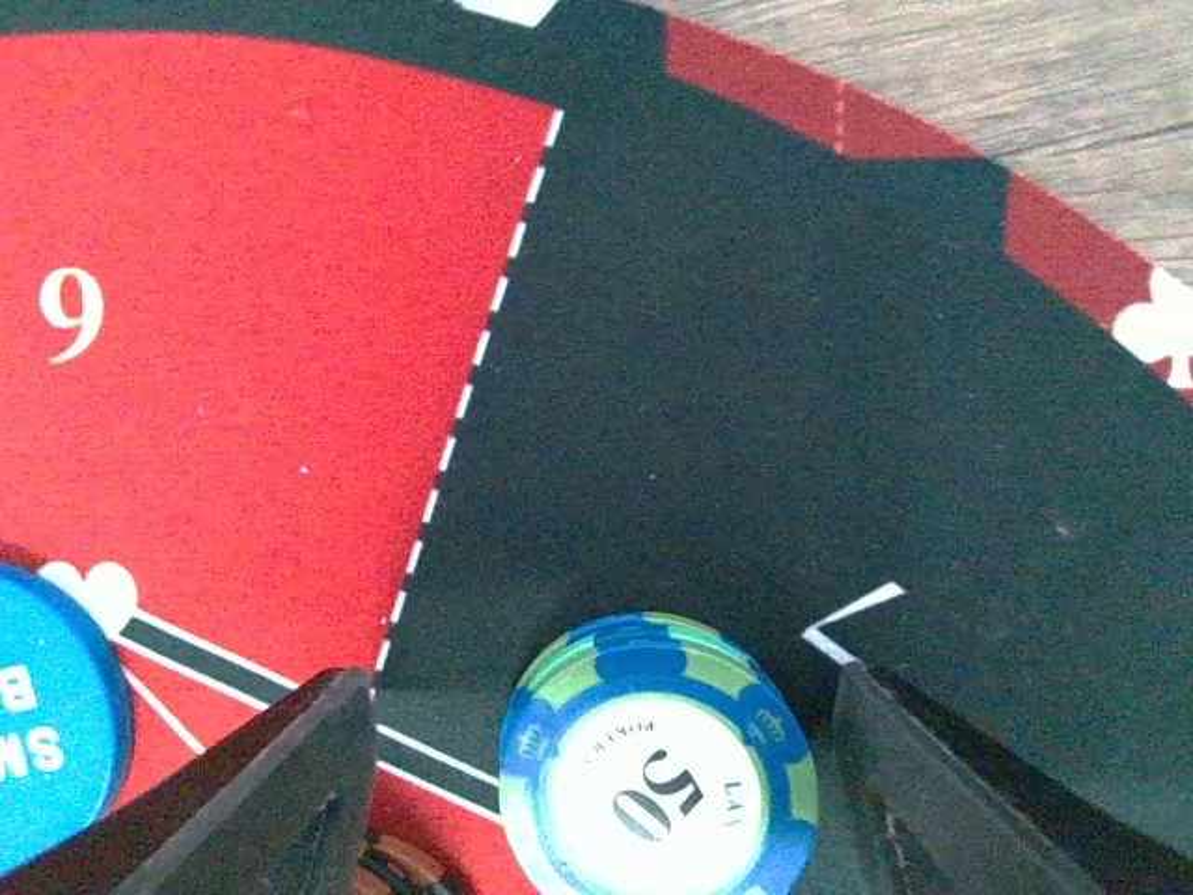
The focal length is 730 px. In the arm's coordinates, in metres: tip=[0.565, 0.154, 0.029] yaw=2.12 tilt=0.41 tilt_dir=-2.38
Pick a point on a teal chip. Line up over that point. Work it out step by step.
Teal chip: at (657, 765)
Going straight down, the gripper lands at: (604, 710)
Gap right in the image ≈ 0.007 m
Gap up in the image ≈ -0.004 m
Image right, in the arm's axes = (cos(yaw), sin(yaw)) = (cos(2.12), sin(2.12)) = (-0.522, 0.853)
Image up, in the arm's axes = (-sin(yaw), cos(yaw)) = (-0.853, -0.522)
Move = gap right × image right + gap up × image up = 0.007 × (-0.522, 0.853) + (-0.004) × (-0.853, -0.522) = (0.000, 0.008) m
New position = tip + move = (0.565, 0.154) + (0.000, 0.008) = (0.565, 0.162) m
Length of the move = √(0.000² + 0.008²) = 0.008 m
Already lined up (within 0.02 m)? 0.008 < 0.02, so yes
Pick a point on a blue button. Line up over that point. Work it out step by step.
Blue button: at (47, 746)
Going straight down, the gripper lands at: (604, 710)
Gap right in the image ≈ -0.081 m
Gap up in the image ≈ -0.010 m
Image right, in the arm's axes = (cos(yaw), sin(yaw)) = (cos(2.12), sin(2.12)) = (-0.522, 0.853)
Image up, in the arm's axes = (-sin(yaw), cos(yaw)) = (-0.853, -0.522)
Move = gap right × image right + gap up × image up = -0.081 × (-0.522, 0.853) + (-0.010) × (-0.853, -0.522) = (0.051, -0.064) m
New position = tip + move = (0.565, 0.154) + (0.051, -0.064) = (0.616, 0.090) m
Length of the move = √(0.051² + (-0.064)²) = 0.082 m
Already lined up (within 0.02 m)? 0.082 ≥ 0.02, so no
